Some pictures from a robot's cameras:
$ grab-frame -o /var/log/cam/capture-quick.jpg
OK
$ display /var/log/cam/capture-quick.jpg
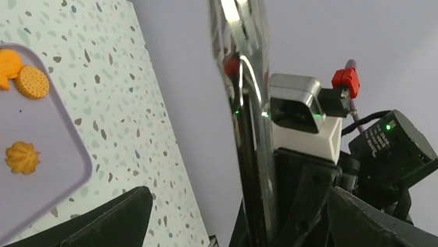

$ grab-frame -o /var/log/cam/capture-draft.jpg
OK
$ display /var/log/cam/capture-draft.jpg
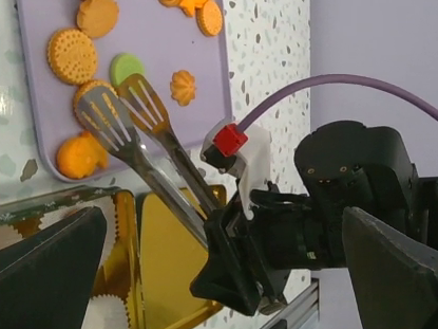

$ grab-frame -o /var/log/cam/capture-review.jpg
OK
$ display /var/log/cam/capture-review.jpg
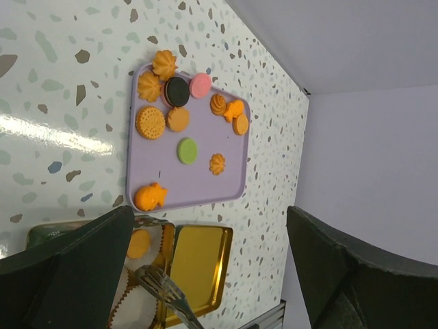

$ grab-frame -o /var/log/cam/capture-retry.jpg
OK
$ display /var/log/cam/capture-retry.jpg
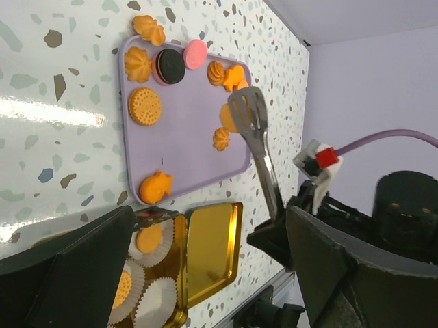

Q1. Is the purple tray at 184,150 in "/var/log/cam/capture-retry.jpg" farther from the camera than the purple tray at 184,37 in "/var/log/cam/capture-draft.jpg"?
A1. No.

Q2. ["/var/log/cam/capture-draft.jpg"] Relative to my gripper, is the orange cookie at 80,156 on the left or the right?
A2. Left.

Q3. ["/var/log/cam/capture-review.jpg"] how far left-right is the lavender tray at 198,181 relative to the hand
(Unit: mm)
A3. Left by 36 millimetres.

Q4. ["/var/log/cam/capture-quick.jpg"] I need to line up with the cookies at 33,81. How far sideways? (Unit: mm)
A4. Left by 304 millimetres.

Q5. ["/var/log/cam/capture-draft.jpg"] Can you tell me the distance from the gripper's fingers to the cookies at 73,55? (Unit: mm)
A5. Roughly 273 millimetres.

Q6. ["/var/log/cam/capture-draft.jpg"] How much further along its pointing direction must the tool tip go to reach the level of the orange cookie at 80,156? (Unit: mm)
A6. Roughly 151 millimetres.

